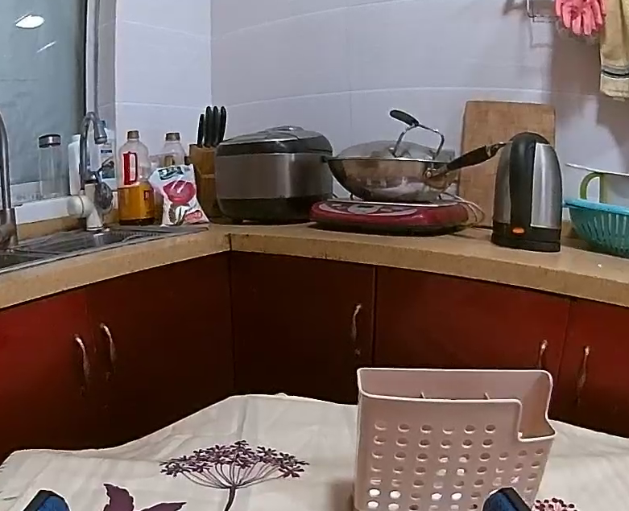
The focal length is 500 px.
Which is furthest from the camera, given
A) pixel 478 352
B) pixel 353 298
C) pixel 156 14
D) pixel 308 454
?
pixel 156 14

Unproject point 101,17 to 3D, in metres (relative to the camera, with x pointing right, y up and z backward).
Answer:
(-0.679, 0.840, -1.434)

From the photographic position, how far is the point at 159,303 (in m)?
0.936

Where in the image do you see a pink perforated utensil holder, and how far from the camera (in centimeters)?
(447, 454), 38.4 centimeters

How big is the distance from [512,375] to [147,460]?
16.33 inches

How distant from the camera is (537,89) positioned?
1213mm

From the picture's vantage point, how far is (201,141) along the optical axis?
1419 mm

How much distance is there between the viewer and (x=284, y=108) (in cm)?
164.5

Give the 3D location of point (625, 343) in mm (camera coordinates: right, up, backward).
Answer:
(508, -115, -688)

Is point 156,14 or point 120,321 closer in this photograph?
point 120,321

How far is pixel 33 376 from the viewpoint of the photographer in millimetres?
693

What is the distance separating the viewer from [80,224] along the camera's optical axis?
1304mm

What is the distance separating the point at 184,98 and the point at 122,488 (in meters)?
1.505

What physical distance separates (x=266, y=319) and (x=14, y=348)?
1.810 ft

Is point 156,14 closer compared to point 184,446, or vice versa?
point 184,446

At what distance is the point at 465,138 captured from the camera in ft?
4.310

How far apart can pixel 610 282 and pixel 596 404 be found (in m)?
0.213

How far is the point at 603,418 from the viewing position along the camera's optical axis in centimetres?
71.6
